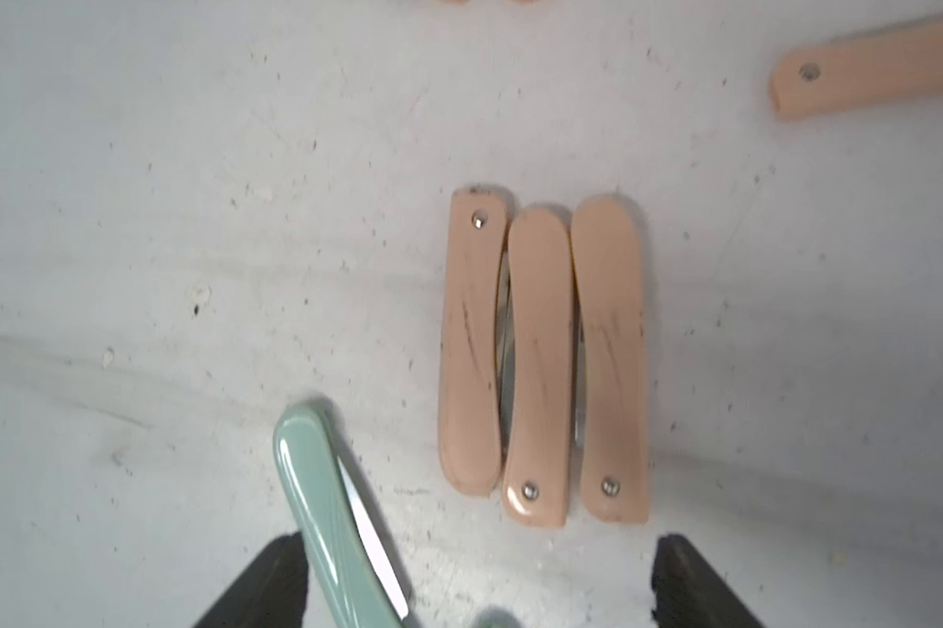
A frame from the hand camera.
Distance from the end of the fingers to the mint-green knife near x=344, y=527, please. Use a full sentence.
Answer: The separation between the fingertips and the mint-green knife near x=344, y=527 measures 0.107 m.
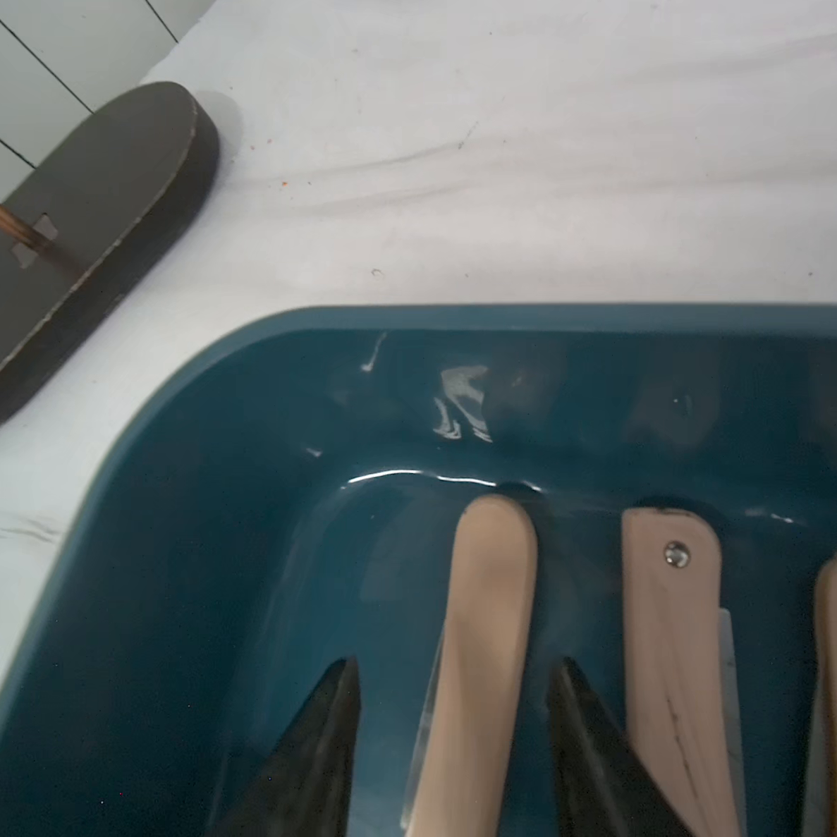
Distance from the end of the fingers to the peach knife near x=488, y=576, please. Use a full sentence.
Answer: The separation between the fingertips and the peach knife near x=488, y=576 measures 0.029 m.
